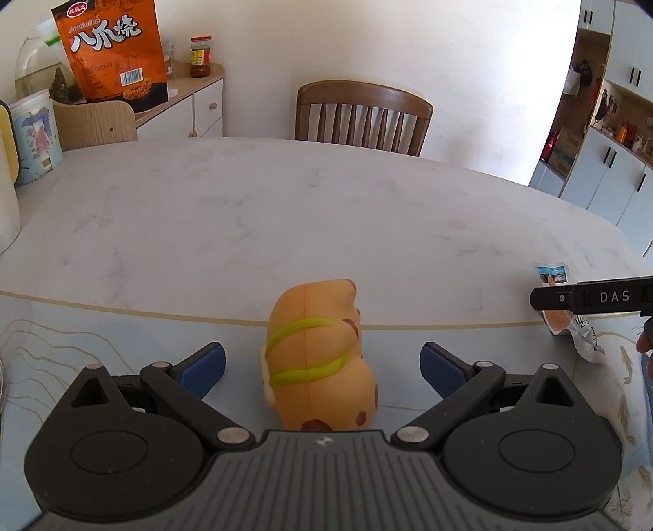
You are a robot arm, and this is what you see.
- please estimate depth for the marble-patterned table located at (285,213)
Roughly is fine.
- 27 centimeters
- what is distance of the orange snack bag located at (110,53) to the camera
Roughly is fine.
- 30 centimeters
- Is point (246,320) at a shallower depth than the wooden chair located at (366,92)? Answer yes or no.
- Yes
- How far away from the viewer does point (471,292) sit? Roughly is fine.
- 22 centimeters
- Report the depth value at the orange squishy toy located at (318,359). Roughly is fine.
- 12 centimeters
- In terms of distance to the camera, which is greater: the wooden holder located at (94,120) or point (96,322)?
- The wooden holder located at (94,120)
